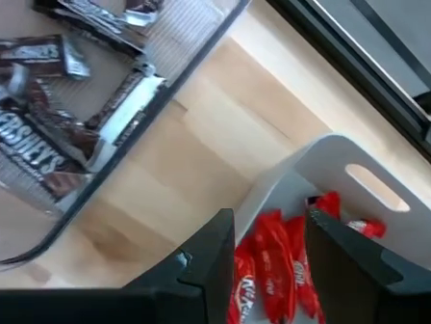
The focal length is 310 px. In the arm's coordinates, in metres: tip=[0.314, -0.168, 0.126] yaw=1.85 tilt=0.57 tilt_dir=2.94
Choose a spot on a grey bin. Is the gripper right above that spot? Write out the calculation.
Grey bin: pixel (365, 183)
Where the gripper would land: (211, 220)
Offset right in the picture ~ 0.111 m
Offset up in the picture ~ 0.028 m
Picture right, in the arm's axes = (cos(yaw), sin(yaw)) = (cos(1.85), sin(1.85)) = (-0.276, 0.961)
Picture up, in the arm's axes = (-sin(yaw), cos(yaw)) = (-0.961, -0.276)
Move = offset right * picture right + offset up * picture up = 0.111 * (-0.276, 0.961) + 0.028 * (-0.961, -0.276) = (-0.058, 0.099) m
New position = tip + move = (0.314, -0.168) + (-0.058, 0.099) = (0.256, -0.069) m
Distance to move = sqrt((-0.058)**2 + 0.099**2) = 0.115 m
Lined up (within 0.02 m)? 0.115 >= 0.02, so no
